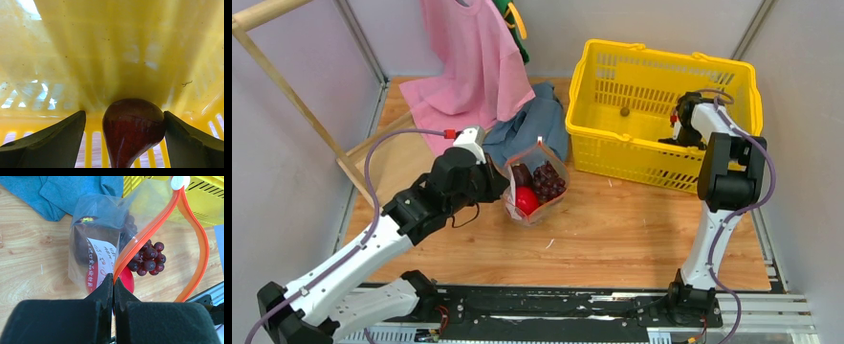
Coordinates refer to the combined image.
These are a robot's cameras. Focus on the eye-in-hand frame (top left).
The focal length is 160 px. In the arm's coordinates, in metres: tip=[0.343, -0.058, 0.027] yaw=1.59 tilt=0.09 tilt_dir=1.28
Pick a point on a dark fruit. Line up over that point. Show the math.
Dark fruit: at (131, 132)
Spot straight below the gripper: (123, 110)
Offset right in the picture ≈ 0.005 m
Offset up in the picture ≈ 0.022 m (measured parallel to the ground, though from here the point appears below the landing spot)
Picture right, in the arm's axes = (cos(yaw), sin(yaw)) = (cos(1.59), sin(1.59)) = (-0.019, 1.000)
Picture up, in the arm's axes = (-sin(yaw), cos(yaw)) = (-1.000, -0.019)
Move = offset right × picture right + offset up × picture up = 0.005 × (-0.019, 1.000) + 0.022 × (-1.000, -0.019) = (-0.022, 0.005) m
Goal = tip + move = (0.343, -0.058) + (-0.022, 0.005) = (0.321, -0.053) m
Distance to move = √((-0.022)² + 0.005²) = 0.023 m
Lined up before the move (within 0.02 m)? 0.023 ≥ 0.02, so no
